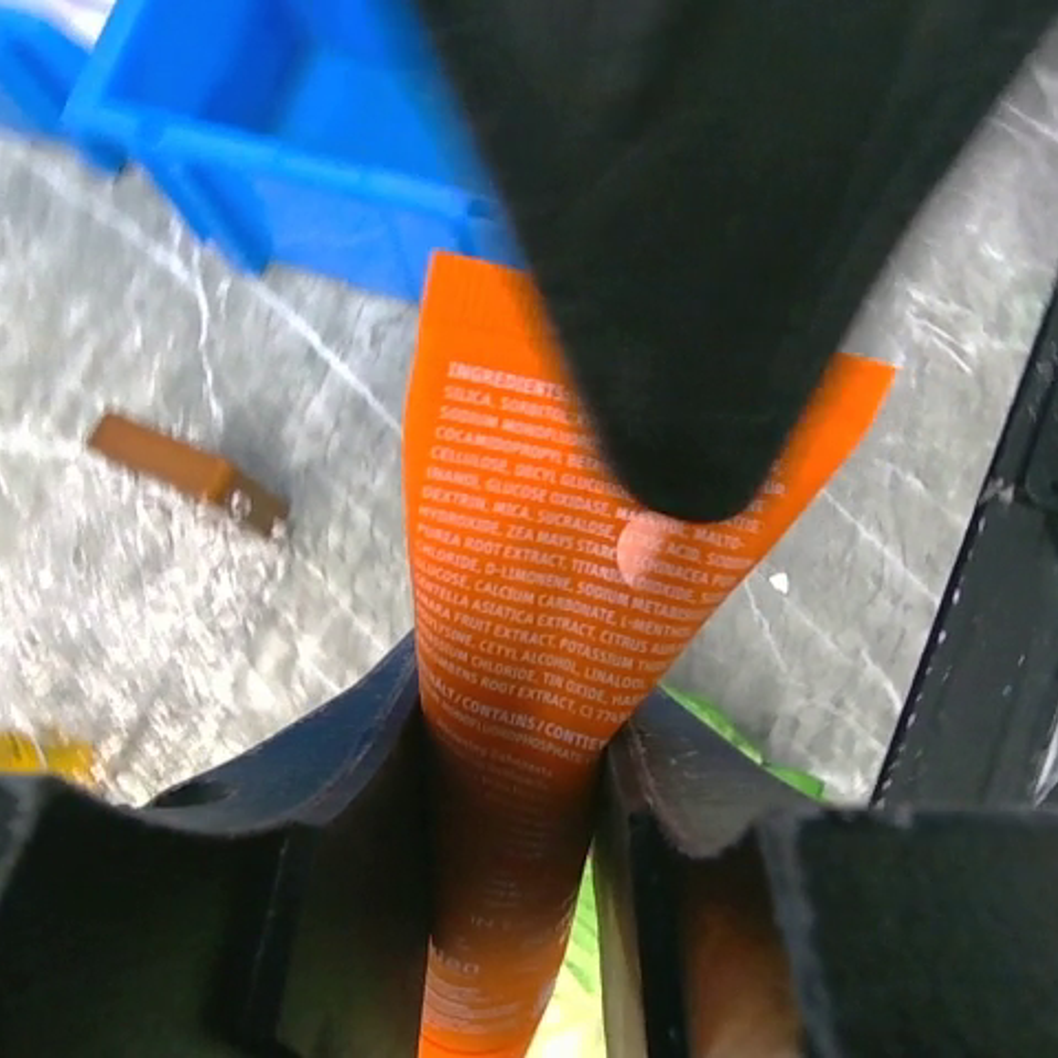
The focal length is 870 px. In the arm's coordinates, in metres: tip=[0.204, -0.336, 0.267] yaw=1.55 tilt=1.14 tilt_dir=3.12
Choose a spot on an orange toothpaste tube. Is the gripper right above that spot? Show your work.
Orange toothpaste tube: at (563, 594)
Where the gripper would land: (522, 637)
Error right in the image ≈ 0.006 m
Error up in the image ≈ -0.005 m, after correcting for the viewing angle (in raw pixels, the point is above the landing spot)
Image right, in the arm's axes = (cos(yaw), sin(yaw)) = (cos(1.55), sin(1.55)) = (0.021, 1.000)
Image up, in the arm's axes = (-sin(yaw), cos(yaw)) = (-1.000, 0.021)
Move = error right × image right + error up × image up = 0.006 × (0.021, 1.000) + (-0.005) × (-1.000, 0.021) = (0.005, 0.006) m
Target = tip + move = (0.204, -0.336) + (0.005, 0.006) = (0.209, -0.330) m
Distance to move = √(0.005² + 0.006²) = 0.008 m
Lined up (within 0.02 m)? 0.008 < 0.02, so yes
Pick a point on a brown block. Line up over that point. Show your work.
Brown block: at (126, 441)
Where the gripper would land: (522, 637)
Error right in the image ≈ -0.164 m
Error up in the image ≈ 0.098 m
Image right, in the arm's axes = (cos(yaw), sin(yaw)) = (cos(1.55), sin(1.55)) = (0.021, 1.000)
Image up, in the arm's axes = (-sin(yaw), cos(yaw)) = (-1.000, 0.021)
Move = error right × image right + error up × image up = -0.164 × (0.021, 1.000) + 0.098 × (-1.000, 0.021) = (-0.101, -0.162) m
Target = tip + move = (0.204, -0.336) + (-0.101, -0.162) = (0.103, -0.498) m
Distance to move = √((-0.101)² + (-0.162)²) = 0.191 m
Lined up before moving (within 0.02 m)? 0.191 ≥ 0.02, so no
